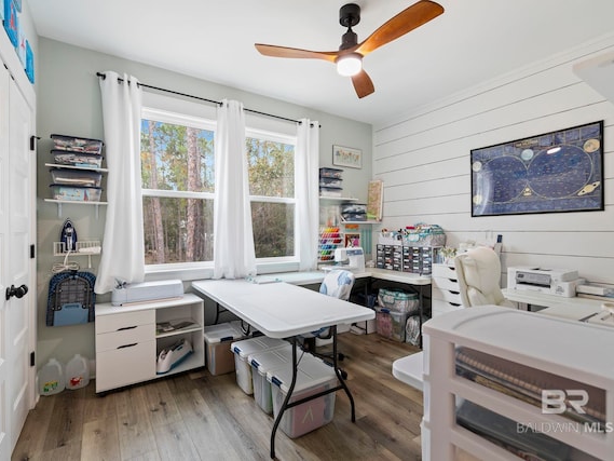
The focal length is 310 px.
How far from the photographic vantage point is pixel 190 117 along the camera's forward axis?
9.93 feet

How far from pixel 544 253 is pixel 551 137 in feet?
3.30

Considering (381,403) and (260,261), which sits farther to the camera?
(260,261)

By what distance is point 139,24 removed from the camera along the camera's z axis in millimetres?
2257

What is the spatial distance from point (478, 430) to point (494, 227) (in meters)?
2.83

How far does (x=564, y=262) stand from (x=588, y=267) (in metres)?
0.15

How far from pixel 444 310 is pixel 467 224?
0.95 m

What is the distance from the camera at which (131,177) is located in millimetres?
2612

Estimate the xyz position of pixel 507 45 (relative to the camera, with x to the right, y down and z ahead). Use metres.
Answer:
(1.64, -1.51, 2.53)

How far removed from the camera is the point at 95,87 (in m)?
2.58

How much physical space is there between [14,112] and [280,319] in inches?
74.3

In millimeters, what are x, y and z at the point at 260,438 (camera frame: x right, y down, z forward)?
(-283, 1261, 1856)

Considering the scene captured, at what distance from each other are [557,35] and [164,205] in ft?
11.8

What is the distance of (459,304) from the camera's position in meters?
3.04

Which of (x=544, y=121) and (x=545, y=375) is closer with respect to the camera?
(x=545, y=375)

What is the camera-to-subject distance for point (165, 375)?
2.51 meters

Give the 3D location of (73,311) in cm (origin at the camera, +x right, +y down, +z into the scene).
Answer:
(-180, 62, 235)

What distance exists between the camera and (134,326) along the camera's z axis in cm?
237

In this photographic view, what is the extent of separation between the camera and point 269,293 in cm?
248

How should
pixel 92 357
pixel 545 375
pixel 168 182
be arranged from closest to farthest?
pixel 545 375
pixel 92 357
pixel 168 182

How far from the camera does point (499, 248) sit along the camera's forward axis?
118 inches

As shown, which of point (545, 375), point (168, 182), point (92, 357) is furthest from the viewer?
point (168, 182)

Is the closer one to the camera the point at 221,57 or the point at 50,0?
the point at 50,0
